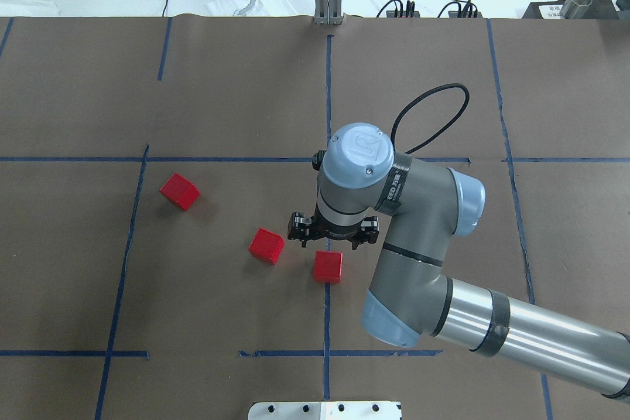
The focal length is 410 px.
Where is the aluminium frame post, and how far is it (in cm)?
(327, 11), 99.2 cm
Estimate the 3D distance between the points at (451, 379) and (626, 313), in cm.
37.0
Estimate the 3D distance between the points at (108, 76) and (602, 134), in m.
1.155
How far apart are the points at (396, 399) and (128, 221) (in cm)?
63.2
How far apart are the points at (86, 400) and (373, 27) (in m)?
1.004
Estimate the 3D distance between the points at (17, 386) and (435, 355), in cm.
75.6
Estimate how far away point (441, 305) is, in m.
0.467
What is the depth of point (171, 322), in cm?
77.0
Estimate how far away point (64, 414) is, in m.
0.714
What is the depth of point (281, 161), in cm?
89.5
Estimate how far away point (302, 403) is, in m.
0.712
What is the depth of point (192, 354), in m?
0.754
